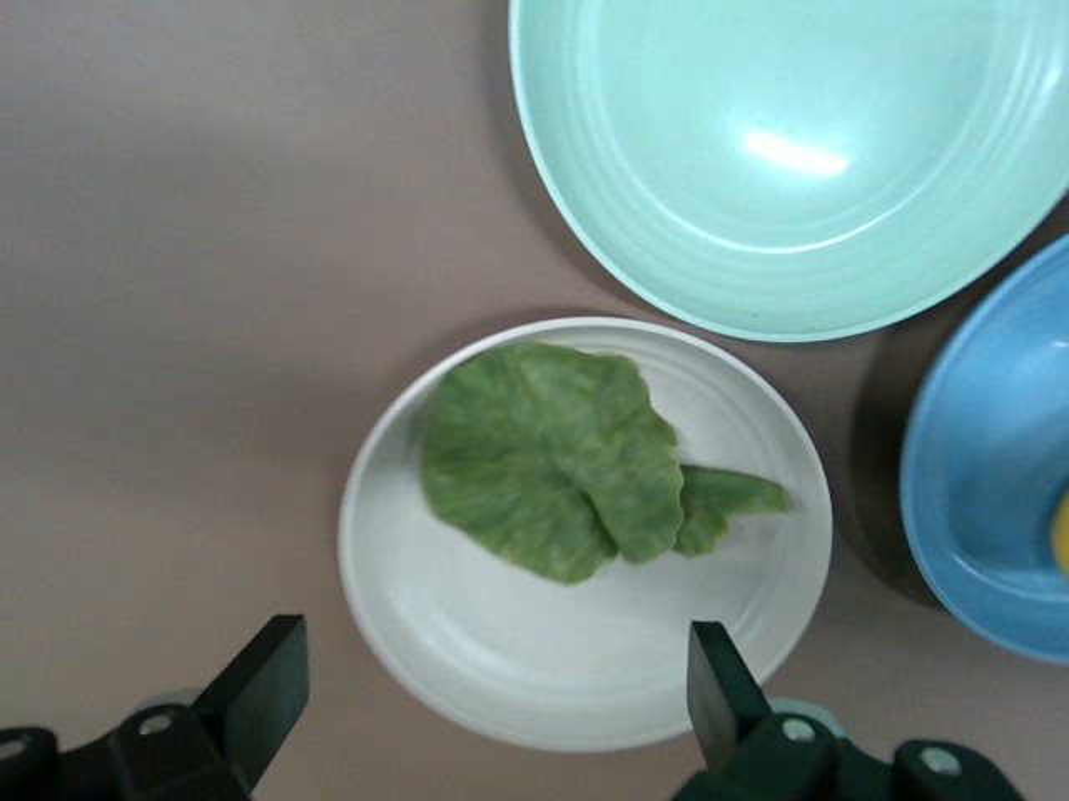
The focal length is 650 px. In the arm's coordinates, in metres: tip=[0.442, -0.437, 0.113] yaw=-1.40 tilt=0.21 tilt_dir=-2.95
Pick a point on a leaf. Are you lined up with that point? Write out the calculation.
Leaf: pixel (547, 459)
Going straight down, the gripper lands at: (512, 485)
Error right in the image ≈ 0.014 m
Error up in the image ≈ 0.012 m
Image right, in the arm's axes = (cos(yaw), sin(yaw)) = (cos(-1.40), sin(-1.40)) = (0.170, -0.985)
Image up, in the arm's axes = (-sin(yaw), cos(yaw)) = (0.985, 0.170)
Move = error right * image right + error up * image up = 0.014 * (0.170, -0.985) + 0.012 * (0.985, 0.170) = (0.014, -0.012) m
Goal = tip + move = (0.442, -0.437) + (0.014, -0.012) = (0.456, -0.449) m
Length of the move = sqrt(0.014^2 + (-0.012)^2) = 0.018 m
Lined up (within 0.02 m)? 0.018 < 0.02, so yes
